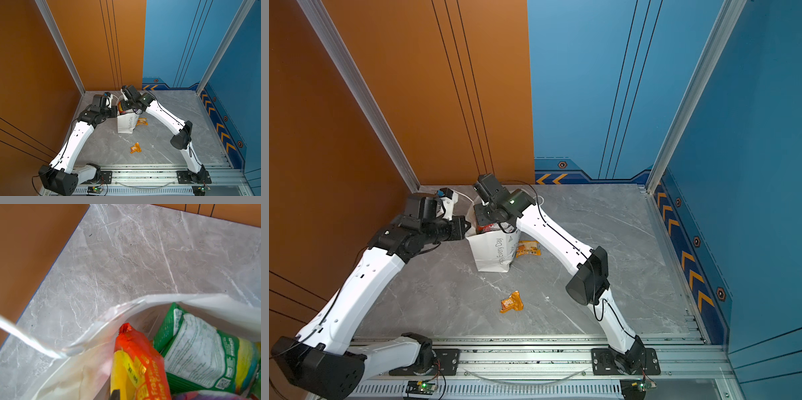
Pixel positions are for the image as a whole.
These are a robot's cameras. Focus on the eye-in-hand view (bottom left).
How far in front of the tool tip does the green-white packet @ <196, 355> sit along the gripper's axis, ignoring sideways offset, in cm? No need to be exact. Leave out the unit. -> 4
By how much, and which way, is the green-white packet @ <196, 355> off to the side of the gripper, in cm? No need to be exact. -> 6 to the right
